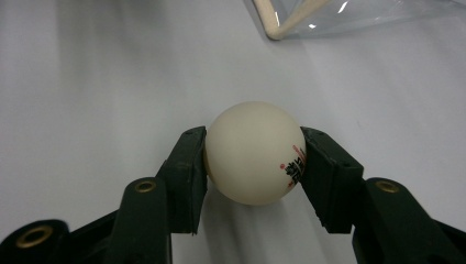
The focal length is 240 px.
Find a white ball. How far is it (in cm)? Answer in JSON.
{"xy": [254, 160], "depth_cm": 6.7}
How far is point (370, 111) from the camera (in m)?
0.147
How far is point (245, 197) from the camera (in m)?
0.071
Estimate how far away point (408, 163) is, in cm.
13.5
